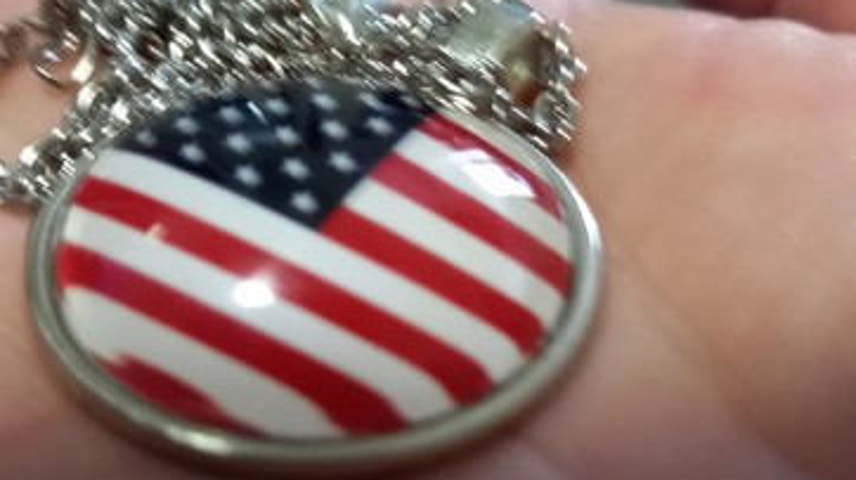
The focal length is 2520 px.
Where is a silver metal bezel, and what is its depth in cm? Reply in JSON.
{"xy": [339, 448], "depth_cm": 12.6}
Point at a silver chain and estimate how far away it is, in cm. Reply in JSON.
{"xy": [242, 41], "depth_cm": 15.1}
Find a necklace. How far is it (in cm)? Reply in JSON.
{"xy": [289, 199], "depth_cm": 13.3}
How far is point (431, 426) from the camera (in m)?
0.127
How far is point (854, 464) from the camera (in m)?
0.127
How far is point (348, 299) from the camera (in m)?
0.130
